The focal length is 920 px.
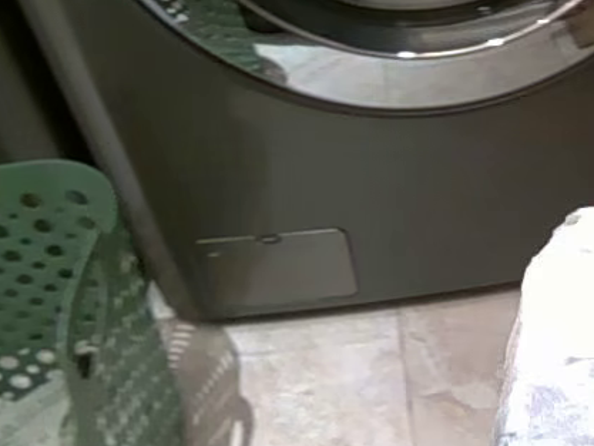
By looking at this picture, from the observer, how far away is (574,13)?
79.8 cm

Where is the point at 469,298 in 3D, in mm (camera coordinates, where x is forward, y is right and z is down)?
(1096, 203, 89)

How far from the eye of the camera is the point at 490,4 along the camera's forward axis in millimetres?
817

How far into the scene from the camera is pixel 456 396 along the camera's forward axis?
1.01 m

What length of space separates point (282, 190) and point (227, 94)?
12.6cm

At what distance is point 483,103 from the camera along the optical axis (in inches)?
34.32

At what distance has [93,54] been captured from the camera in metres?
0.87

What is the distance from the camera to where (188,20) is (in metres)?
0.82

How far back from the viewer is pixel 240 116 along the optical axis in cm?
90.7

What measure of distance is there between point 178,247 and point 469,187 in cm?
31.4

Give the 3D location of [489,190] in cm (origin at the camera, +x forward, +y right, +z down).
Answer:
(96.4, 20.0, -3.6)

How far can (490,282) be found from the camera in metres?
1.07

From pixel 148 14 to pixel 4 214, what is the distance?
0.24 meters

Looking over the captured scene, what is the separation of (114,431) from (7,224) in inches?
10.08

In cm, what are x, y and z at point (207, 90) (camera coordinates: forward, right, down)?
(88.8, -7.5, -11.9)

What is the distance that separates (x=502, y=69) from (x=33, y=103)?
1.458 ft

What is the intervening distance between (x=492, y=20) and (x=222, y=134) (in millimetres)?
276

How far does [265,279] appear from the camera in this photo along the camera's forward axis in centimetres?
107.1
